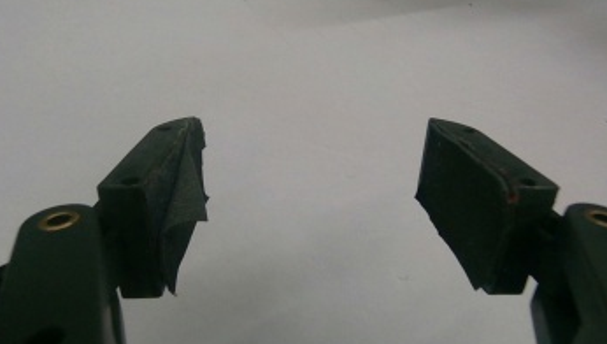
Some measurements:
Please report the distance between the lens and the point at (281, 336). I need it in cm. 13.4 cm
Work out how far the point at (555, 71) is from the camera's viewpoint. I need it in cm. 29.5 cm
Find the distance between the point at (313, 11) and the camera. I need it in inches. 11.6 in
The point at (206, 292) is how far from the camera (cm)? 14.0 cm
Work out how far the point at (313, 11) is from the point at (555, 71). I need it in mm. 192 mm
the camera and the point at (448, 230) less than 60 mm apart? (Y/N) N
